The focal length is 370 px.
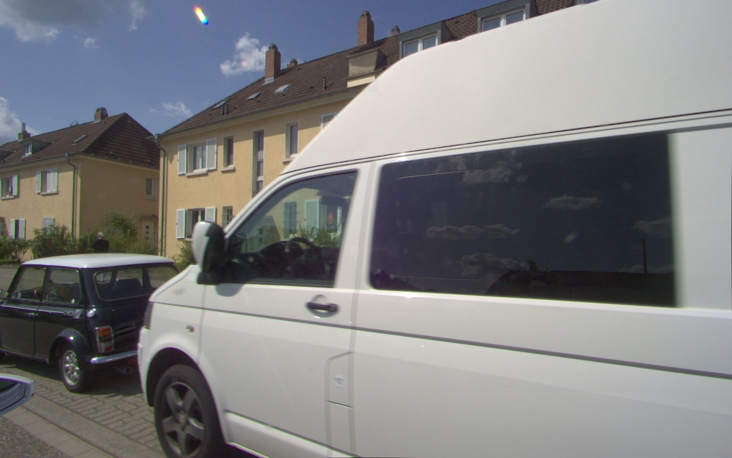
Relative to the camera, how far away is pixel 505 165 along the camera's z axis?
5.14ft

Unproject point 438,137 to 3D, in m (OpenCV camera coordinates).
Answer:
(0.32, -0.42, 1.69)

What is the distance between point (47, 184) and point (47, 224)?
9.02 ft

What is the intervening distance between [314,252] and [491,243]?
1.37m

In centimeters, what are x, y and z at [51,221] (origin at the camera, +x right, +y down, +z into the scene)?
(-1931, -84, 2293)

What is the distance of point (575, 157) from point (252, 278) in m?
1.73

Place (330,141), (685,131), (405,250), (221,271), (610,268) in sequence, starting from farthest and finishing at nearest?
1. (610,268)
2. (221,271)
3. (330,141)
4. (405,250)
5. (685,131)

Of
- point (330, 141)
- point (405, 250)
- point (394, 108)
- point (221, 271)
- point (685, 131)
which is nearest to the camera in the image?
point (685, 131)

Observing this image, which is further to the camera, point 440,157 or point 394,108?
point 394,108

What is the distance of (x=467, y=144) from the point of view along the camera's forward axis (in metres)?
1.68

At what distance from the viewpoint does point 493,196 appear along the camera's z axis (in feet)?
4.84

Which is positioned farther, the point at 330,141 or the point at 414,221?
the point at 330,141

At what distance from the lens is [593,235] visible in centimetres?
130

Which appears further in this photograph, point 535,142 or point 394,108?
point 394,108

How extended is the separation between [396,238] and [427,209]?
0.20m

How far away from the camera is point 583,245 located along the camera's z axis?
1.31m

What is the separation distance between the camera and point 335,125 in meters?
2.07

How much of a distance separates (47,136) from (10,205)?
760 cm

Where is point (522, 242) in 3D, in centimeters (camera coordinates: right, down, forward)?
(59, 2, 142)

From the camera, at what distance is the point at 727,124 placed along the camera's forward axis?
45.3 inches

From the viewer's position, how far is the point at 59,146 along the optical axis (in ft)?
83.0

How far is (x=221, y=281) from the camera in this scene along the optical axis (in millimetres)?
2249

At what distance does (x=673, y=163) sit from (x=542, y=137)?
0.41 meters
